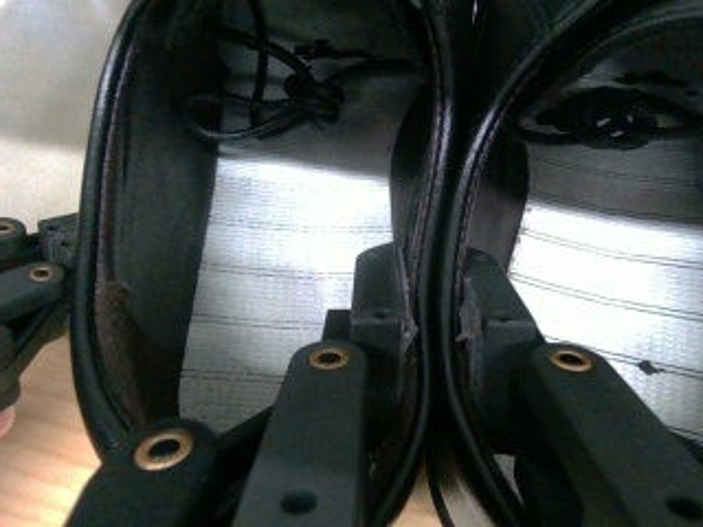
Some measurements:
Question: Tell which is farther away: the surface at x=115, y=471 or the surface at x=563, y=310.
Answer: surface at x=563, y=310

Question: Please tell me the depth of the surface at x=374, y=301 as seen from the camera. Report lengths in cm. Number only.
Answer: 8.3

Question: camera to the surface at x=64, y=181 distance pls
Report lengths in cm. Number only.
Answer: 23.1

